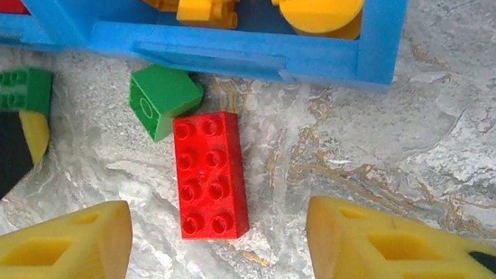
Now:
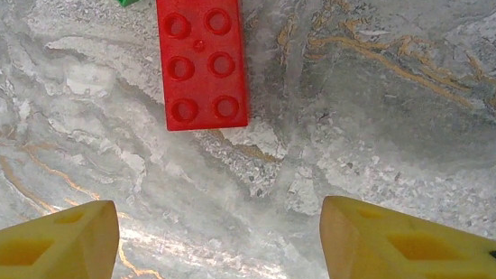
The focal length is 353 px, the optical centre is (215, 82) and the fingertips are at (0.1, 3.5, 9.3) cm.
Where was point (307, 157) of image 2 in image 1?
[295, 264]
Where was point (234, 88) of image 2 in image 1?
[228, 206]
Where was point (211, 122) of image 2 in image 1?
[212, 233]
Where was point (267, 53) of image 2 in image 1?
[259, 177]
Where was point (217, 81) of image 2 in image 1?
[215, 201]
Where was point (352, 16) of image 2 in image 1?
[322, 148]
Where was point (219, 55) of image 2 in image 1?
[216, 182]
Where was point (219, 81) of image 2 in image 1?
[217, 201]
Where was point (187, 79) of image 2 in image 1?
[194, 199]
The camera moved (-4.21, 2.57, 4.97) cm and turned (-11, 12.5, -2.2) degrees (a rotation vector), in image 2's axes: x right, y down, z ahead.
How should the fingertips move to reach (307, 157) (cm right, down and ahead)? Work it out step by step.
Match in image 1: (295, 264)
Lens distortion: small
Corrected for the turn = (295, 264) rotated by (11, -12.5, 2.2) degrees = (208, 183)
Disparity in x = 208 - 307 = -99 px
Pixels from centre = 208 - 215 = -7 px
Depth = (focal length * move right - pixels from centre * move ahead) / disparity = (353 * (-4.21) - (-7) * 4.97) / (-99) = (-1486.13 - (-34.79)) / (-99) = -1451.34 / (-99) = 14.7 cm
Right of the camera = (x - centre x) * depth / focal length = (307 - 215) * 14.7 / 353 = 3.8 cm
Down from the camera = (y - centre y) * depth / focal length = (157 - 82) * 14.7 / 353 = 3.1 cm
Offset = (right, down, depth) - fingertips = (3.8, 3.1, 14.7) - (0.1, 3.5, 9.3) = (3.7, -0.4, 5.4) cm
Between the fingers? no
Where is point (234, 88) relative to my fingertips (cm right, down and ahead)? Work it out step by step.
Match in image 1: (228, 206)
Lens distortion: small
Corrected for the turn = (228, 206) rotated by (11, -12.5, 2.2) degrees = (148, 134)
Disparity in x = 148 - 234 = -86 px
Pixels from centre = 148 - 215 = -67 px
Depth = (focal length * move right - pixels from centre * move ahead) / disparity = (353 * (-4.21) - (-67) * 4.97) / (-86) = (-1486.13 - (-332.99)) / (-86) = -1153.14 / (-86) = 13.4 cm
Right of the camera = (x - centre x) * depth / focal length = (234 - 215) * 13.4 / 353 = 0.7 cm
Down from the camera = (y - centre y) * depth / focal length = (88 - 82) * 13.4 / 353 = 0.2 cm
Offset = (right, down, depth) - fingertips = (0.7, 0.2, 13.4) - (0.1, 3.5, 9.3) = (0.6, -3.3, 4.1) cm
Between the fingers? no
